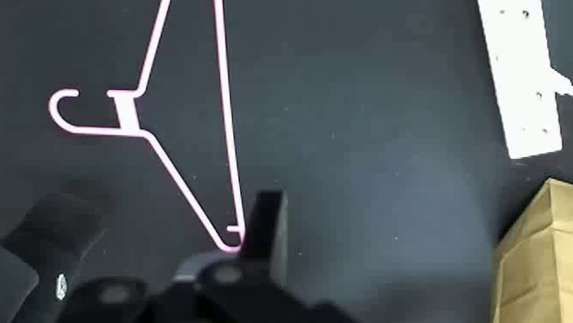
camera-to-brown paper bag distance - 56.7 centimetres
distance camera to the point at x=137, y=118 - 70.2 centimetres
